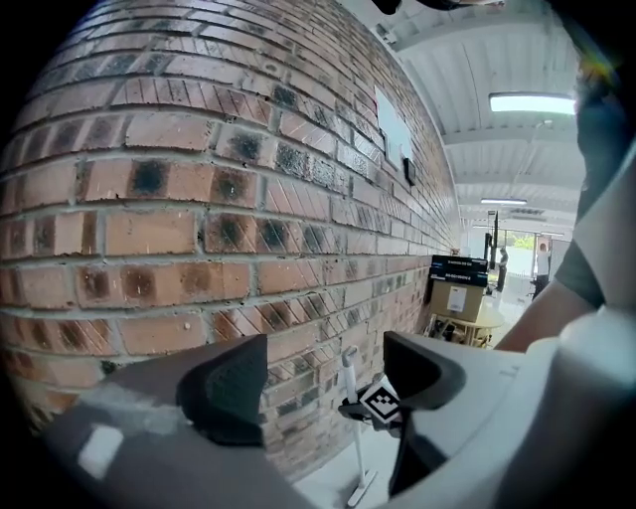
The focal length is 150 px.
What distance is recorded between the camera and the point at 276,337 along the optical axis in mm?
220

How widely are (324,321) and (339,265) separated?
115mm

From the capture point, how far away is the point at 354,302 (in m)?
0.344

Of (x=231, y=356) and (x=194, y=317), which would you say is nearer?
(x=231, y=356)

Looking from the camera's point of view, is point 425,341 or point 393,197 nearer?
point 425,341

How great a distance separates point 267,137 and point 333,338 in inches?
15.32

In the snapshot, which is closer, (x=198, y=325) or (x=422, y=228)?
(x=198, y=325)

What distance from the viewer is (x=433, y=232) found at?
2.794 feet

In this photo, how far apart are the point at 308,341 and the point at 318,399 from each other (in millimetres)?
210

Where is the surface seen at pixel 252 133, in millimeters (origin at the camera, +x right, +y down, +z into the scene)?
(-95, -172, 159)

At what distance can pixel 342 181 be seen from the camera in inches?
10.79

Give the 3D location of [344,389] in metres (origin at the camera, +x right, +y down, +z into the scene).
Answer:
(0.066, 0.401, 0.376)

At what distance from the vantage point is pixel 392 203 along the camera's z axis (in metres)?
0.416

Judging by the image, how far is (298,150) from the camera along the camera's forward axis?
0.207m

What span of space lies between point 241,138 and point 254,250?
0.151m

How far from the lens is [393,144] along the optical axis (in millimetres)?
399

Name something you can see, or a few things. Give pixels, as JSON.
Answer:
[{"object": "broom", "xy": [351, 393]}]

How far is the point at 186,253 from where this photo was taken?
134 mm
